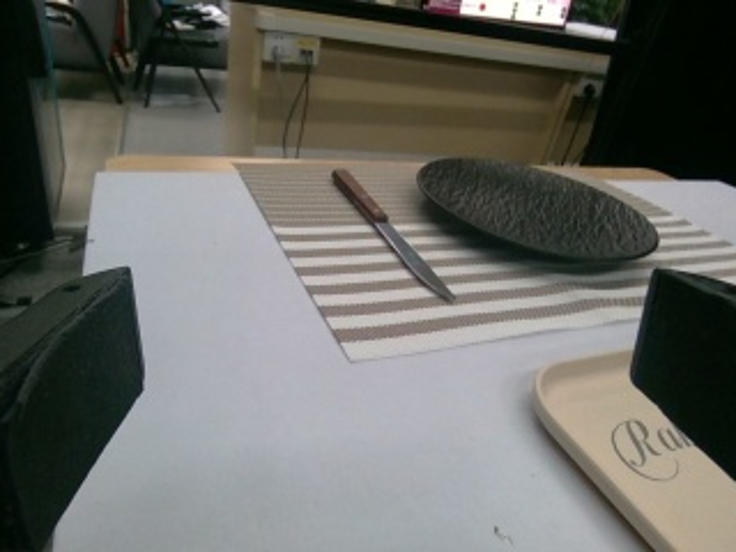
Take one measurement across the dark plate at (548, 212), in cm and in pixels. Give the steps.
Physical size ≈ 20.4 cm
Edges: (419, 171), (654, 249)
Size in the image = sqrt((654 - 419)^2 + (249 - 171)^2) = 248 px
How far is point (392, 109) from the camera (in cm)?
169.6
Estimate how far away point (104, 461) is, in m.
0.19
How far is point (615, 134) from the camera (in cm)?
150.7
